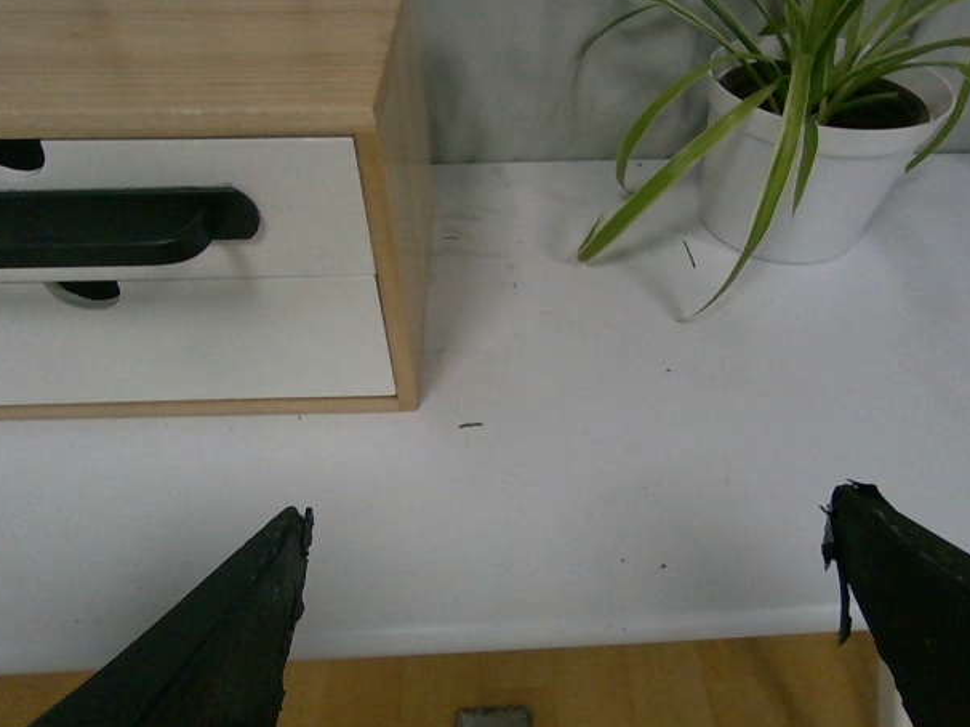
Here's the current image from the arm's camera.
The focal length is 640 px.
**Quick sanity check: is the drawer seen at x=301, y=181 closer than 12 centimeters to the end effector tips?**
no

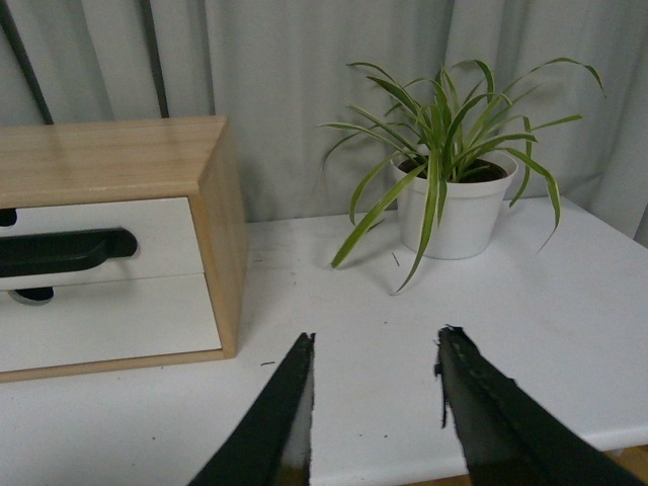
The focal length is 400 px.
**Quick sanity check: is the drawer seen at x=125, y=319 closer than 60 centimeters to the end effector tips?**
yes

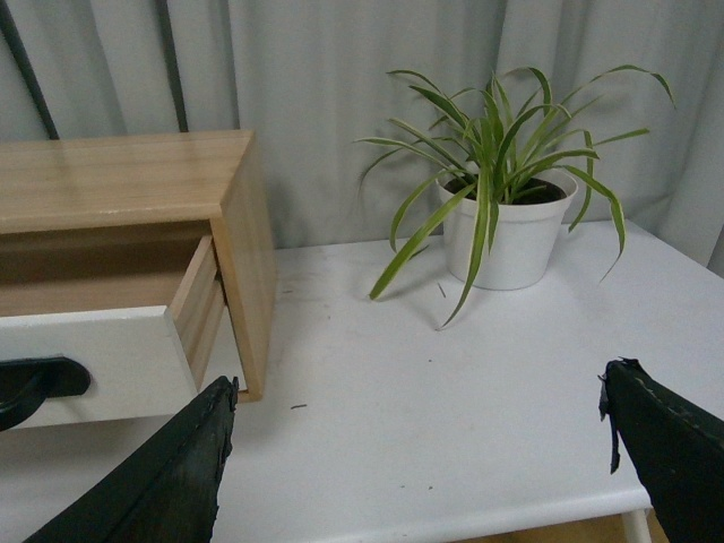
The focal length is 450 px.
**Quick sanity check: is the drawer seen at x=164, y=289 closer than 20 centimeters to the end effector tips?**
no

